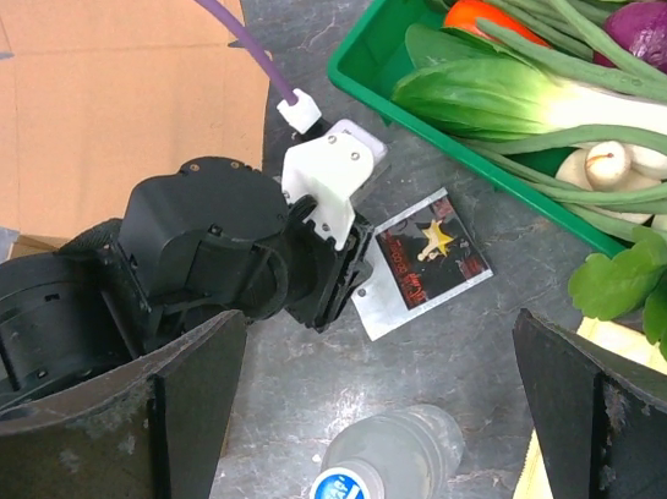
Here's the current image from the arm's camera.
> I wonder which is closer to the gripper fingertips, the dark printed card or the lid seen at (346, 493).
The lid
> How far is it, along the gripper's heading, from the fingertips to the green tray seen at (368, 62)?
35.8 cm
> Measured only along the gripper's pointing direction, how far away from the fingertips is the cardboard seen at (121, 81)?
33.7 cm
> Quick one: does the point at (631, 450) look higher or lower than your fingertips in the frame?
Lower
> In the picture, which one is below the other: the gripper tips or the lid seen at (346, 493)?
The lid seen at (346, 493)
